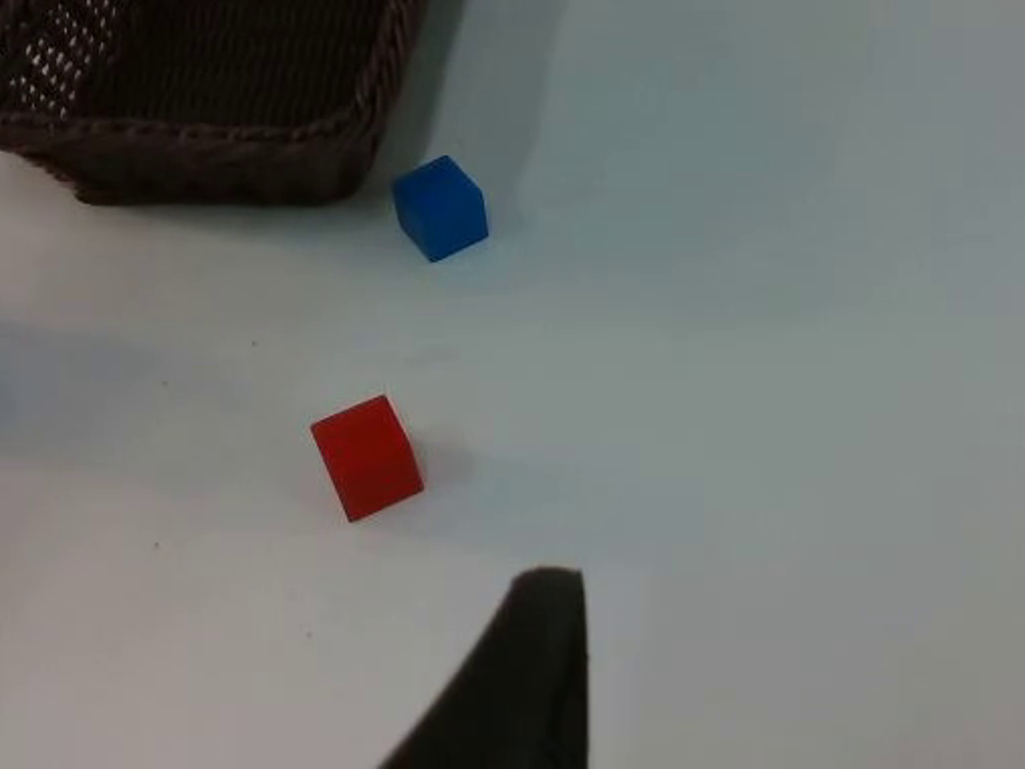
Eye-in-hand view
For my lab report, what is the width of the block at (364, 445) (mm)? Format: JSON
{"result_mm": 30}
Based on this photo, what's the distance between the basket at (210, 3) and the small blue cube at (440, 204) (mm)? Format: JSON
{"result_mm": 230}
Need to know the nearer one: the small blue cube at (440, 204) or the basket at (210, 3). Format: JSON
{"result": "small blue cube"}
